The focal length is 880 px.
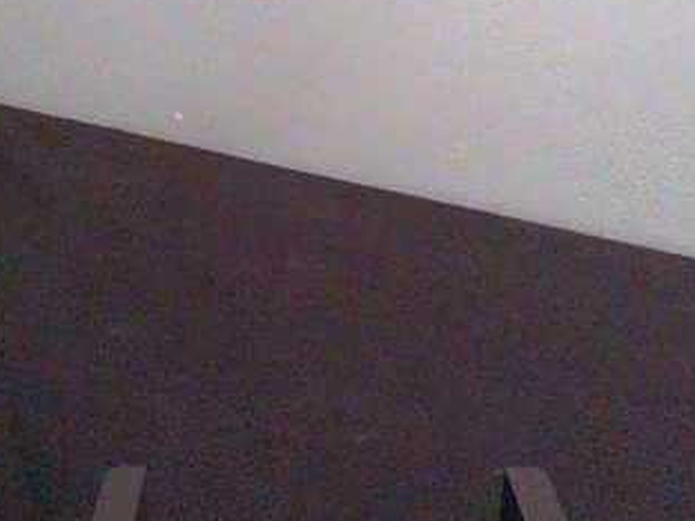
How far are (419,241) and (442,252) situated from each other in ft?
0.039

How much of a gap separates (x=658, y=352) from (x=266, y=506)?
15.6 cm

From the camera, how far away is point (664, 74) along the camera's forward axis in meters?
0.356

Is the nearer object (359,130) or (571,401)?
(571,401)

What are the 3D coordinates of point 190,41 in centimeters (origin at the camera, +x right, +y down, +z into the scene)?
(-7.5, -10.5, 41.2)

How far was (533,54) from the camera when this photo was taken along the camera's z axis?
368mm

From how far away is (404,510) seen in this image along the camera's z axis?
258mm

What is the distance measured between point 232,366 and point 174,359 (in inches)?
0.80

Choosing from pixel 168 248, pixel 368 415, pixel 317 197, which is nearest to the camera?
pixel 368 415

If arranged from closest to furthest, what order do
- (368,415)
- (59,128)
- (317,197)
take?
(368,415), (317,197), (59,128)

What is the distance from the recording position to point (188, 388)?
29.1cm

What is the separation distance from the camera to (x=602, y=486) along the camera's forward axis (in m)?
0.272

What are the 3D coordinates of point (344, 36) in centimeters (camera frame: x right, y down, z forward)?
(-0.2, -10.0, 38.8)

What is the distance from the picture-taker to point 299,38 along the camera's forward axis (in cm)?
39.5

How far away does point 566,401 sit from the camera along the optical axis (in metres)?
0.300

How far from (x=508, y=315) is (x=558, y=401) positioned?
46mm

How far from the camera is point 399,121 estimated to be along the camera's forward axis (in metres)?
0.401

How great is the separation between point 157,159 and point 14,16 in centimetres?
11.2

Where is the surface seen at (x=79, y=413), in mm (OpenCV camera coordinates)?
(-86, 49, 277)

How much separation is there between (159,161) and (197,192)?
0.110ft

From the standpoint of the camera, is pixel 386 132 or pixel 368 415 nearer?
pixel 368 415

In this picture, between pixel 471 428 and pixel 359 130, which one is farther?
pixel 359 130

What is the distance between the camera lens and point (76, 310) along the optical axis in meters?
0.319
